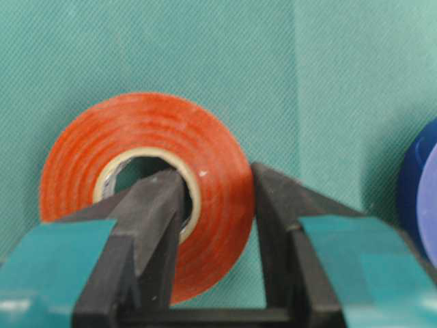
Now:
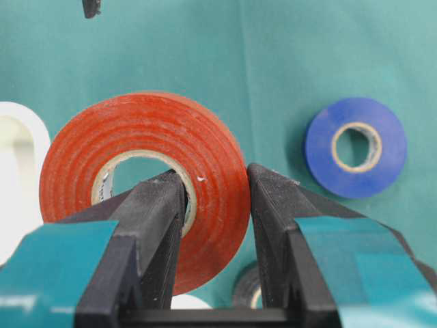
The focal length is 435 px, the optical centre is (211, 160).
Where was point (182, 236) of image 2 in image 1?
moved
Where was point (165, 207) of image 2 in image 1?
on the gripper
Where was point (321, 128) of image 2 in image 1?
out of view
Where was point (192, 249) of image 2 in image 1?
moved
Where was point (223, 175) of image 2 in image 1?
moved
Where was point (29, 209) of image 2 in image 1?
out of view
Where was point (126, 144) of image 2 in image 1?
moved
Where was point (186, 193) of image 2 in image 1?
moved
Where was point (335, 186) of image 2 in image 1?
out of view
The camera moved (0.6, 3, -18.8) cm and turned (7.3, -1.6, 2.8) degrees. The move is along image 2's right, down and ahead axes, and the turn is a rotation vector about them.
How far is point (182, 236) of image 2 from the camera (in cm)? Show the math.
Same point in image 1: it moved, so can't triangulate
Depth ≈ 14.8 cm
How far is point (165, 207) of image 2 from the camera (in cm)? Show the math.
Same point in image 1: it moves with the camera, so can't triangulate
Depth ≈ 11.5 cm
